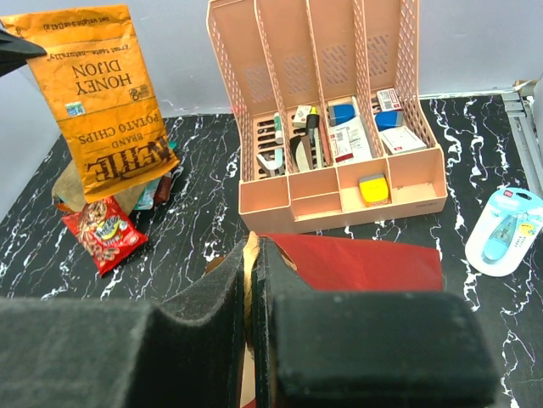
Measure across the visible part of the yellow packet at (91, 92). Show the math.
True size ≈ 14.6 cm
Endpoints: (51, 108), (146, 72)
Apparent size = √((146 − 51)² + (108 − 72)²) = 102 px
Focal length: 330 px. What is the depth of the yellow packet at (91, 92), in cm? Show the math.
Distance from the camera = focal length × true size / apparent size = 330 × 14.6 / 102 = 47.2 cm
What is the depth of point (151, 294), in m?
0.584
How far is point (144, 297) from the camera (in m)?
0.583
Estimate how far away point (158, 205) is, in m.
0.699
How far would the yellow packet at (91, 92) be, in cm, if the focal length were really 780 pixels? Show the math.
Distance from the camera = focal length × true size / apparent size = 780 × 14.6 / 102 = 111.6 cm
